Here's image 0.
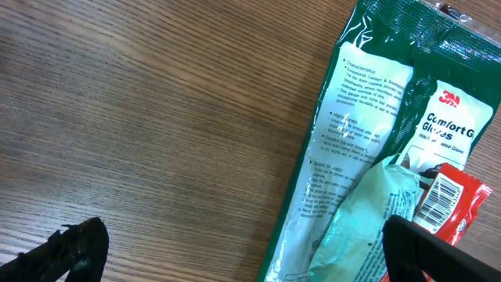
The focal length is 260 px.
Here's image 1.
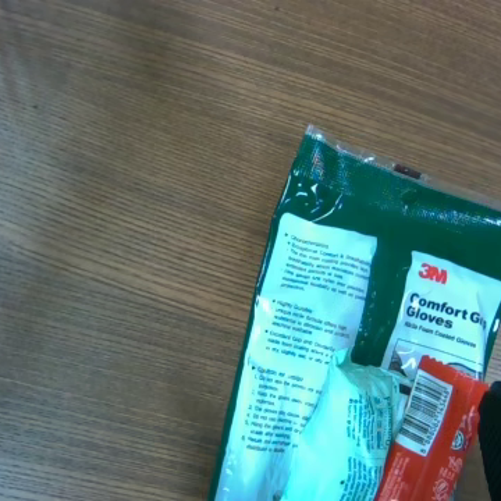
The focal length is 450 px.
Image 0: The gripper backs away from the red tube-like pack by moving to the left.
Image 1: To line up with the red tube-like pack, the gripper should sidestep right.
